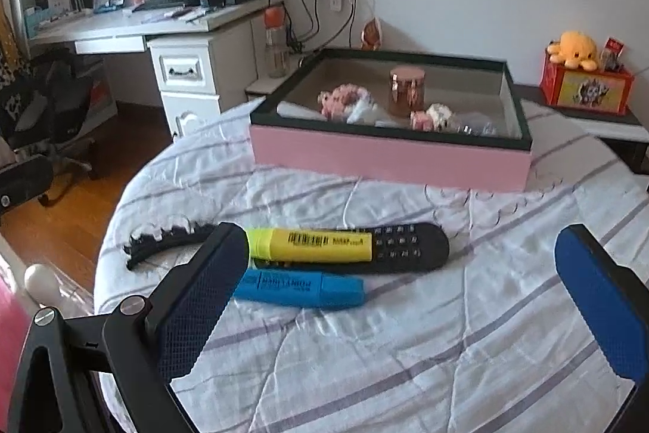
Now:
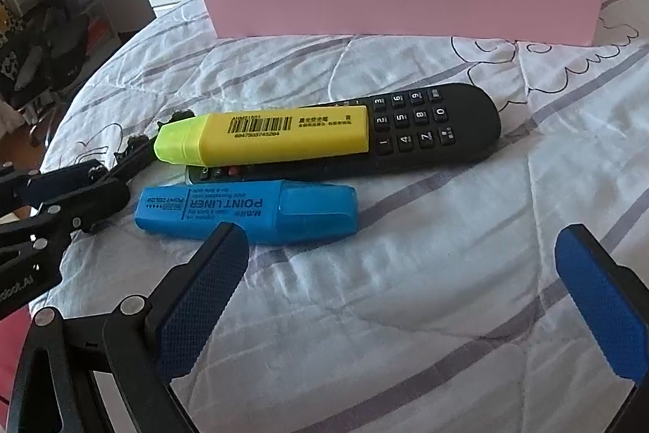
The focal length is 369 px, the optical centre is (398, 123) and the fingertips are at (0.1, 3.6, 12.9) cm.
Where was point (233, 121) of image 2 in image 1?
[291, 234]
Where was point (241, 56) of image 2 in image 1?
[278, 183]
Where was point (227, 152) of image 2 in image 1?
[288, 253]
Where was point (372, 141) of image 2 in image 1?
[374, 254]
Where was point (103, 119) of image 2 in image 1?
[168, 209]
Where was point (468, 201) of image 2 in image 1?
[427, 290]
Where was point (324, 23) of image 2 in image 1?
[337, 166]
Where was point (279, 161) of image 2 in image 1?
[319, 261]
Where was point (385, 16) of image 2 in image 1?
[381, 167]
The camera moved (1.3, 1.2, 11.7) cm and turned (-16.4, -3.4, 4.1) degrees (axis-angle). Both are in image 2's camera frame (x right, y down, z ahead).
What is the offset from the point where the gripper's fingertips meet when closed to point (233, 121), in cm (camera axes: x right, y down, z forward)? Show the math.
In image 1: (291, 234)
Lens distortion: small
Without the rotation = (291, 234) rotated by (16.4, 3.4, -4.1) degrees = (323, 131)
Disparity in x = 323 - 233 = 90 px
Pixels from centre = 323 - 398 = -75 px
Depth = (focal length · move right - pixels from centre · move ahead) / disparity = (369 · 1.3 - (-75) · 11.7) / 90 = (479.7 - (-877.5)) / 90 = 1357.2 / 90 = 15.1 cm
Right of the camera ≈ -7.3 cm
Down from the camera ≈ -0.1 cm
From the fingertips = (right, down, depth) - fingertips = (-7.3, -0.1, 15.1) - (0.1, 3.6, 12.9) = (-7.4, -3.7, 2.2) cm
Would the fingertips close on that exact spot? no
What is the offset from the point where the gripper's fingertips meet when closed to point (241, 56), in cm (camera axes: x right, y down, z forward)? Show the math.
In image 1: (278, 183)
Lens distortion: too large to triangulate
Depth by eye ≈ 23.1 cm
Right of the camera ≈ -10.7 cm
Down from the camera ≈ -4.5 cm
From the fingertips = (right, down, depth) - fingertips = (-10.7, -4.5, 23.1) - (0.1, 3.6, 12.9) = (-10.8, -8.1, 10.2) cm
Would the fingertips close on that exact spot? no
